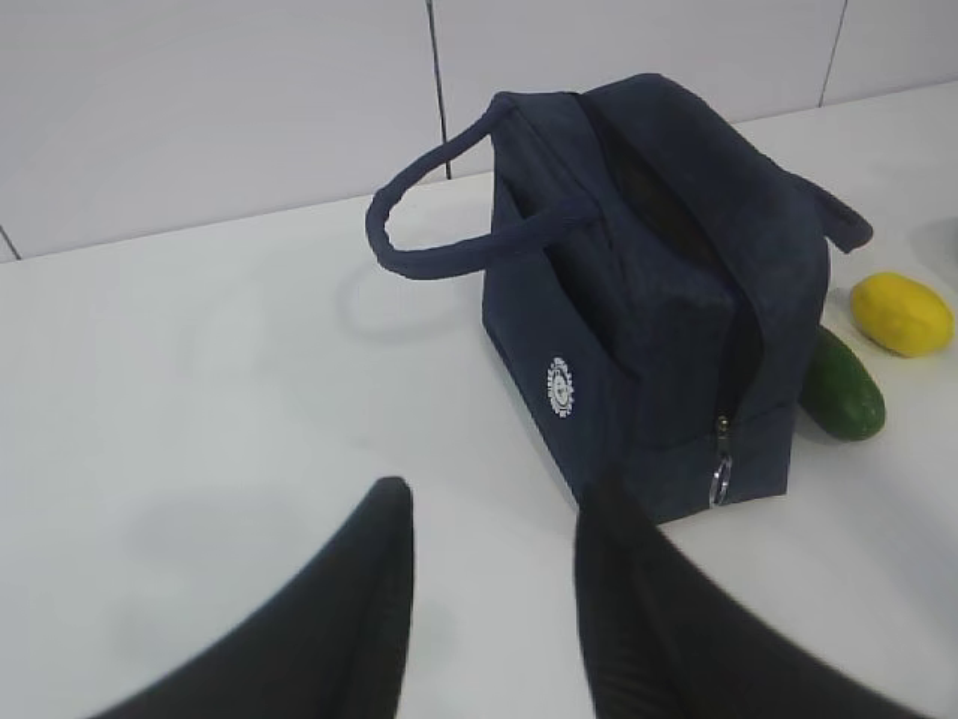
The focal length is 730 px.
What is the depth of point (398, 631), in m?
0.105
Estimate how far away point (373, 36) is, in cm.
61.2
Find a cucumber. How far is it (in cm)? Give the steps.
Location: (843, 400)
Endpoints: (811, 416), (862, 365)
Size in pixels = √((862 - 811)² + (416 - 365)²) = 72 px
Real size ≈ 4.5 cm
Distance = focal length × real size / size in pixels = 730 × 4.5 / 72 = 45.6 cm
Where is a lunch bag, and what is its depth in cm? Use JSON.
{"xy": [653, 255], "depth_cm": 34.2}
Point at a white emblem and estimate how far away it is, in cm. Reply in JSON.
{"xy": [560, 375], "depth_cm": 42.4}
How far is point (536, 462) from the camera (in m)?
0.475
